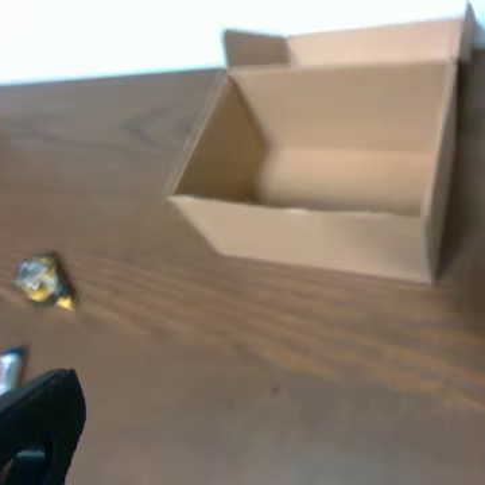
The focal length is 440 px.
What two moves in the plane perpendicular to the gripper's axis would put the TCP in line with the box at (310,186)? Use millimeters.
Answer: right 20 and down 55
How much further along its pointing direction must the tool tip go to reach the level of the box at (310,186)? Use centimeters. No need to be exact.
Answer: 33
